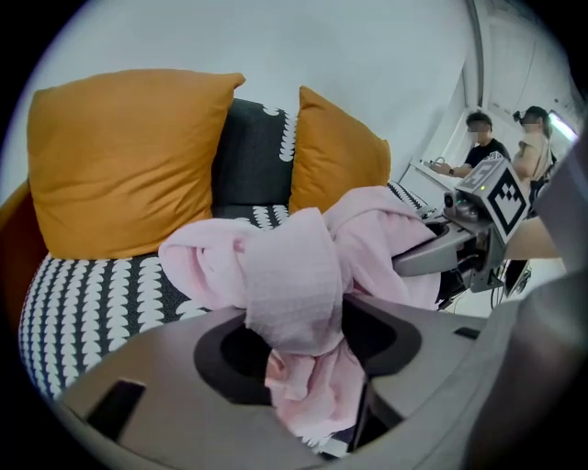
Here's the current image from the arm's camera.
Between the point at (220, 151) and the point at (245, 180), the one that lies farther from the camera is the point at (245, 180).
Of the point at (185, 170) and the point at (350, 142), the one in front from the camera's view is the point at (185, 170).
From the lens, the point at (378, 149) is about 374 mm away.
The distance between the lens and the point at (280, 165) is 379 mm.
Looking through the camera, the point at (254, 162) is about 338 mm away.
